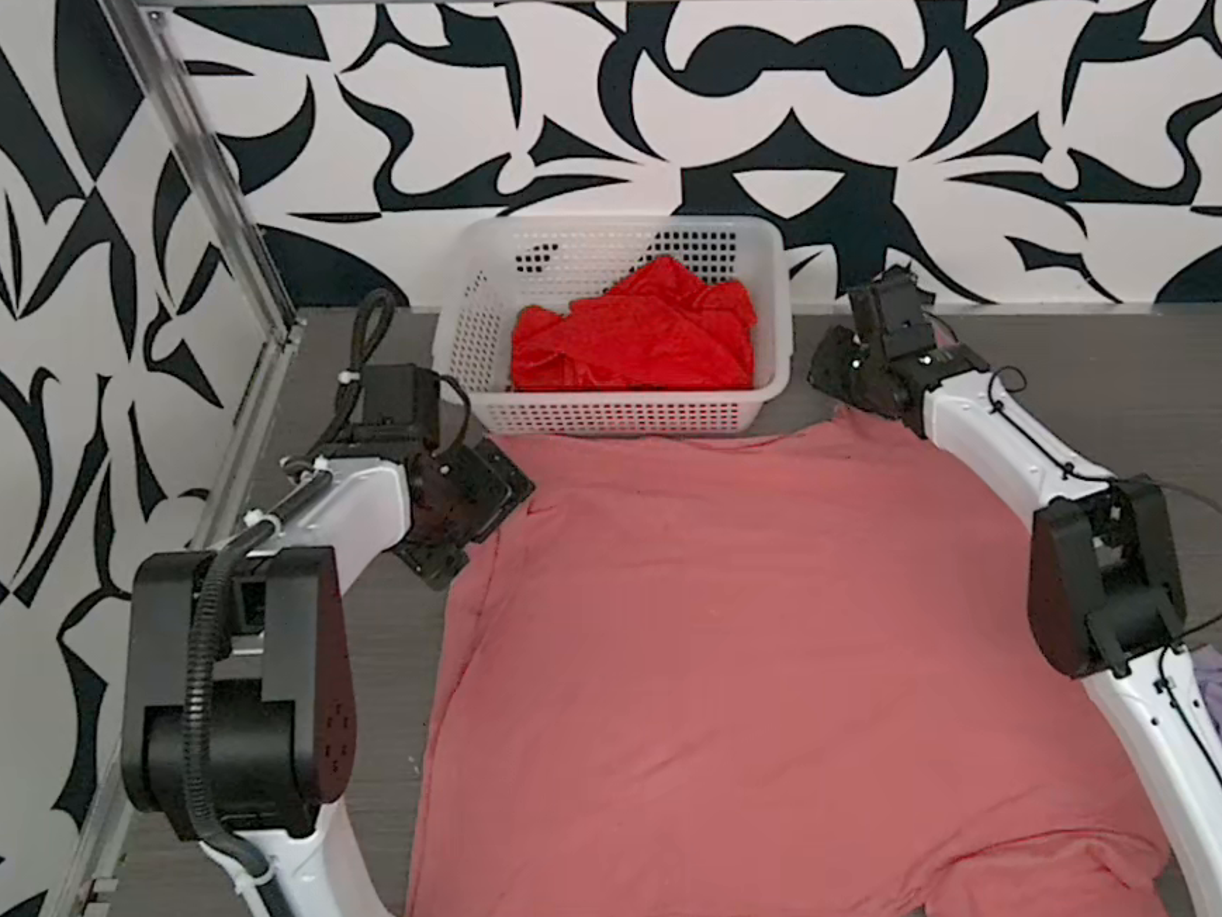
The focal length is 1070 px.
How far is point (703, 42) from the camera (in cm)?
103.0
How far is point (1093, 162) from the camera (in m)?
1.147
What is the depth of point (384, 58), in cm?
103.2
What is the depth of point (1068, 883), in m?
0.829
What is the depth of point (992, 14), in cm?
100.7
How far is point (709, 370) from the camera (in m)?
1.127
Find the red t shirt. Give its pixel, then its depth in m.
(663, 324), 1.143 m
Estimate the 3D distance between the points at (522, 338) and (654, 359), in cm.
15.8
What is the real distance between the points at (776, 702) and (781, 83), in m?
0.596
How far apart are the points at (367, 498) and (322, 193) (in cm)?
60.4
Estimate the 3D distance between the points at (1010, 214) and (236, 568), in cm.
90.7
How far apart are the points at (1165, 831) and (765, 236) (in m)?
0.718
